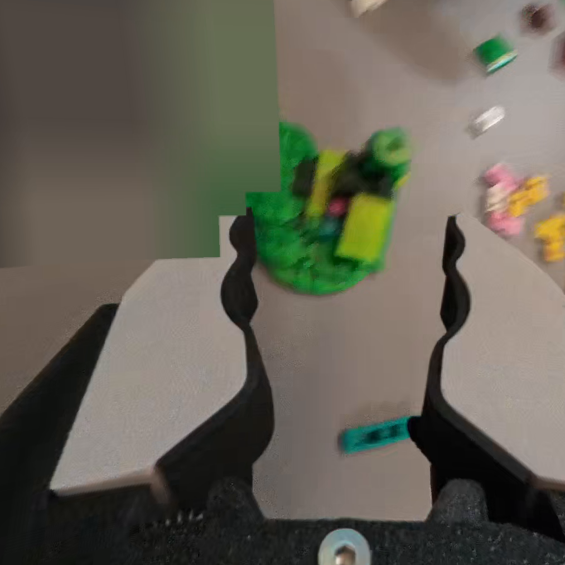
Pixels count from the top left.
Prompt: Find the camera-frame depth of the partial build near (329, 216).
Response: 19.2 centimetres.

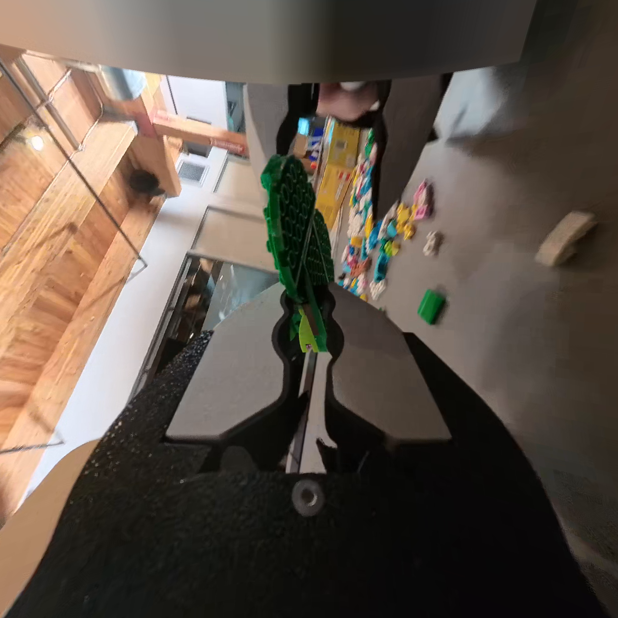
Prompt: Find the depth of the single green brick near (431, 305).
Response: 15.6 centimetres.

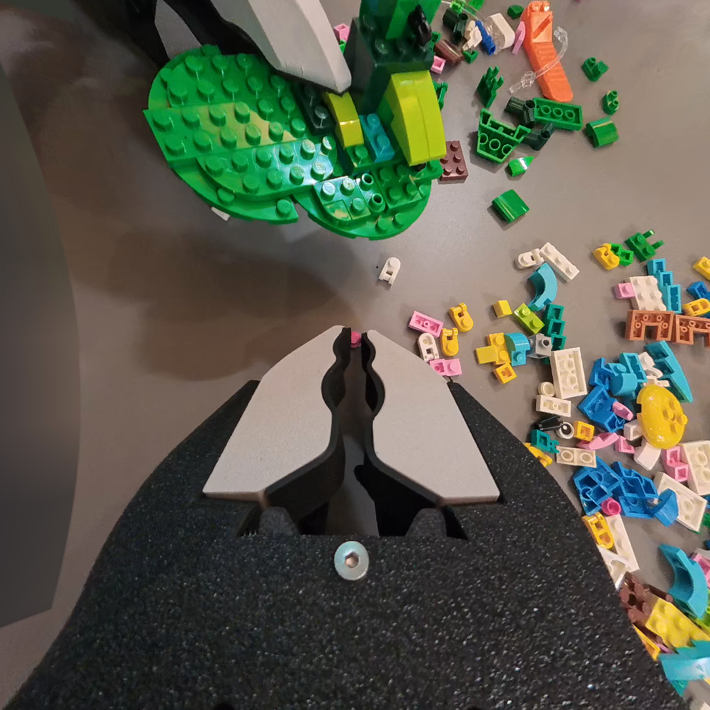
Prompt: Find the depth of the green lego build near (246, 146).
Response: 9.6 centimetres.

